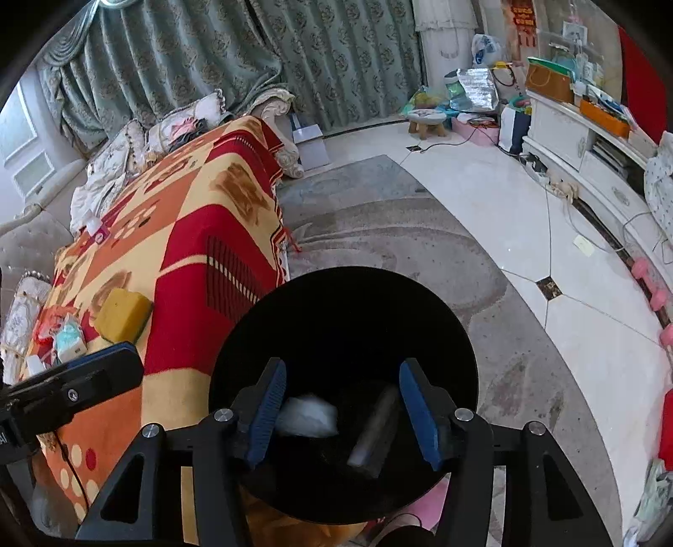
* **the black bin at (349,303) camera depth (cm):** 23.0
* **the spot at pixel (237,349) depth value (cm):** 20.4
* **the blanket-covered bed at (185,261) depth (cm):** 26.5
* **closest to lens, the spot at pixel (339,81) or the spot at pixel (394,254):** spot at pixel (394,254)
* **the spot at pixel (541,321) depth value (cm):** 58.7
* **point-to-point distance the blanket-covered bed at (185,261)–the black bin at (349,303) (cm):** 19.8
